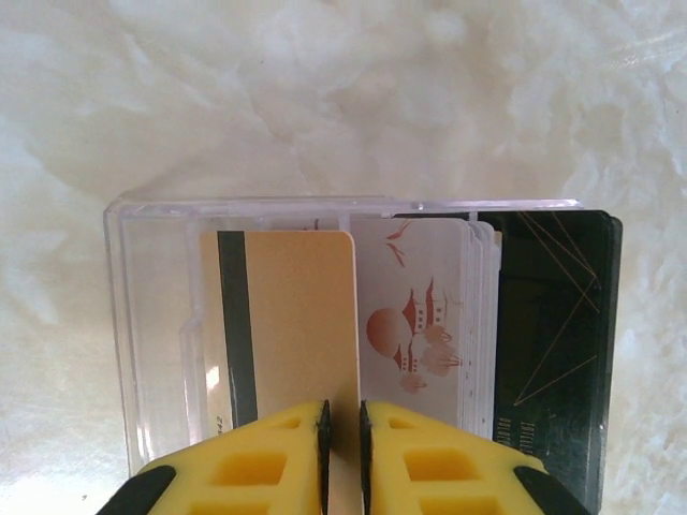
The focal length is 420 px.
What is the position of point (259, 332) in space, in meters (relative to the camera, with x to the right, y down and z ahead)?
(-0.020, 0.017, 0.101)

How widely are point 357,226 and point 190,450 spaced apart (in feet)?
0.204

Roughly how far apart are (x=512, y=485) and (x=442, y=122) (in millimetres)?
140

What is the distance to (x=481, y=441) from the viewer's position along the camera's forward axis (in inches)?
2.77

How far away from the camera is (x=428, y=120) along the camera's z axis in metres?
0.164

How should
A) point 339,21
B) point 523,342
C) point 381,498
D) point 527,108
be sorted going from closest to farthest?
point 381,498, point 523,342, point 339,21, point 527,108

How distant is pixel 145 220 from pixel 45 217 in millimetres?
25

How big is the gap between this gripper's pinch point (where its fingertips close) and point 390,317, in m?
0.027

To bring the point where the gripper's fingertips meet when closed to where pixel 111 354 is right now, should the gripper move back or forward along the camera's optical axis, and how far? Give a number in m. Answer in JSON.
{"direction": "forward", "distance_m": 0.031}

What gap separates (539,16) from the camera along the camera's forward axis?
18.3 centimetres

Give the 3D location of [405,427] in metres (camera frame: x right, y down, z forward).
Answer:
(0.011, 0.030, 0.077)

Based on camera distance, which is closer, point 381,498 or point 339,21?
point 381,498

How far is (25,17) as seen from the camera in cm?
10.7

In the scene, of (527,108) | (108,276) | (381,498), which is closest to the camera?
(381,498)

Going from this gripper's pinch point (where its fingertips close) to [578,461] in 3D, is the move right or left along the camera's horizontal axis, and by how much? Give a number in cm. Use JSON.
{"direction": "right", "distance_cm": 5.7}

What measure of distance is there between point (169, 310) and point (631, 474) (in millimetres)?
291

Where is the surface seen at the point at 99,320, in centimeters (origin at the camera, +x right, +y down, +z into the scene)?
(-7.1, 1.7, 12.2)

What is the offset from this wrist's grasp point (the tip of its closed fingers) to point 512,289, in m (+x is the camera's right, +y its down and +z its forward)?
(0.040, -0.029, 0.007)

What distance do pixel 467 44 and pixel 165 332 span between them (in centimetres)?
15.6

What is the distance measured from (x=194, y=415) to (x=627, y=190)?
0.236 m

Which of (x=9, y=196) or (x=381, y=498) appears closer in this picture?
(x=381, y=498)

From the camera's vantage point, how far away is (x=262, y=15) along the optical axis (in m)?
0.132

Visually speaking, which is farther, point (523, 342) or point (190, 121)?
point (190, 121)

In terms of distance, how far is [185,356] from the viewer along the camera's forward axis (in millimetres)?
134

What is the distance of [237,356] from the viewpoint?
106 mm

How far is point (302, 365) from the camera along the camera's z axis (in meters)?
0.095

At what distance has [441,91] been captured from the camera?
6.50 inches
